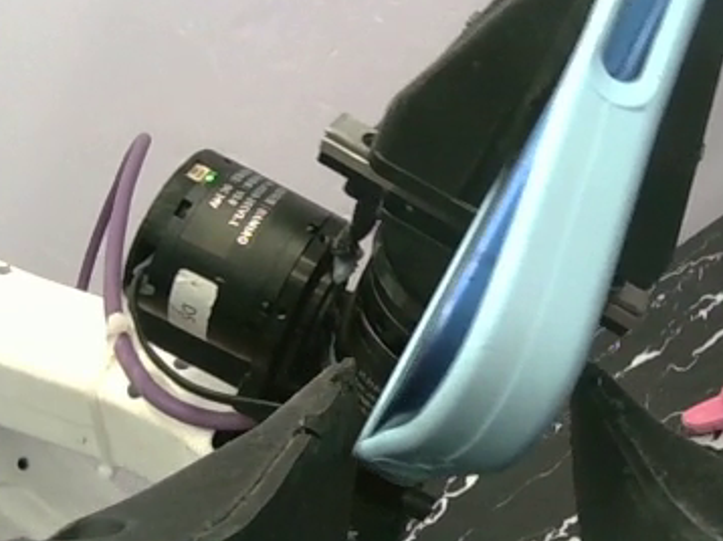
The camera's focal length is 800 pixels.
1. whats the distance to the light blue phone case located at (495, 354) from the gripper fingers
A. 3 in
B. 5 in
A
